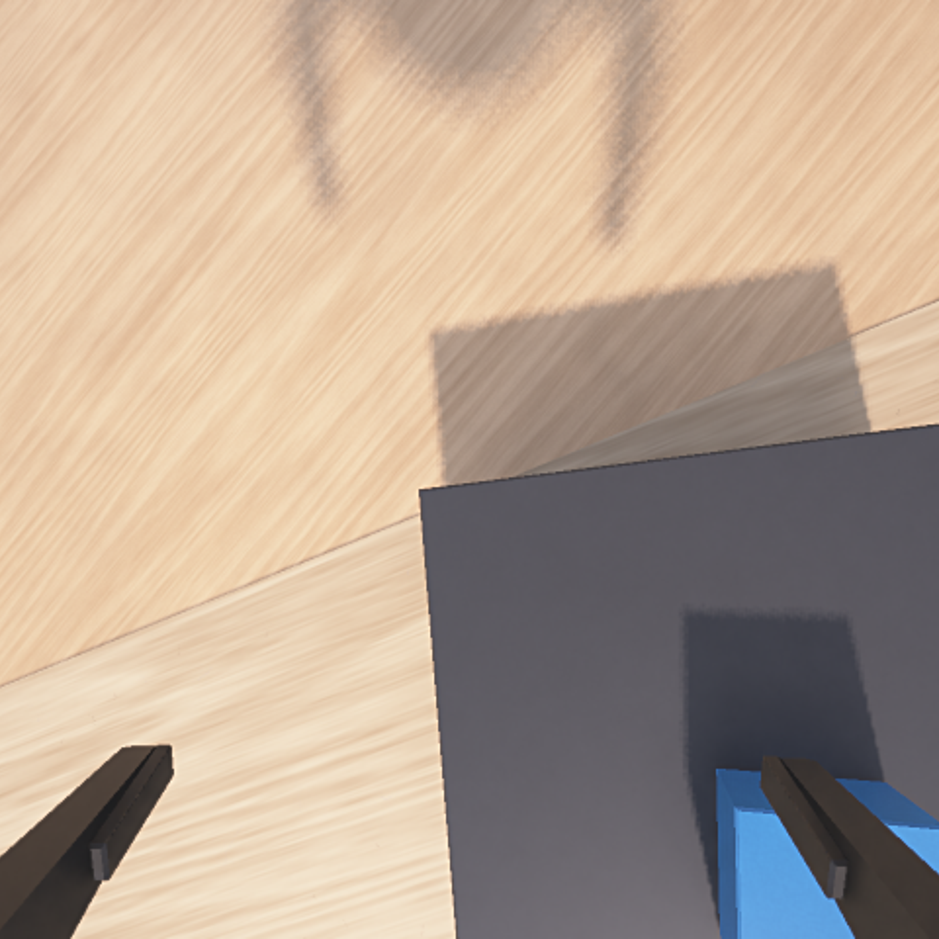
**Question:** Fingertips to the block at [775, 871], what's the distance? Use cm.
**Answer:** 7.3 centimeters.

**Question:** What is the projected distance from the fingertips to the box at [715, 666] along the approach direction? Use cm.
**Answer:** 7.1 centimeters.

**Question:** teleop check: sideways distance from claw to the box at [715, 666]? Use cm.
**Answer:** Right 5.9 centimeters.

